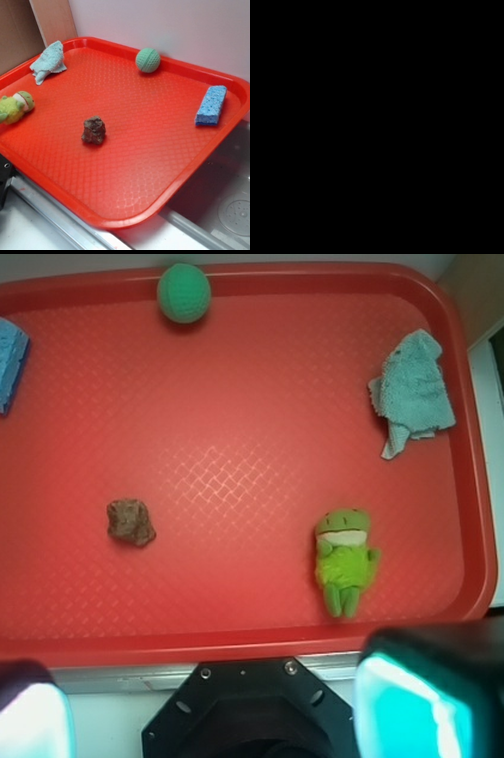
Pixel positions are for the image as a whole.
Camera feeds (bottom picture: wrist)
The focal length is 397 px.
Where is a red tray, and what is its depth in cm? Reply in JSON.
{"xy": [212, 636], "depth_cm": 28.6}
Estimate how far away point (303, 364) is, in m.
0.311
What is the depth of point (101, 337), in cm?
31.1
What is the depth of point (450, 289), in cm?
30.0
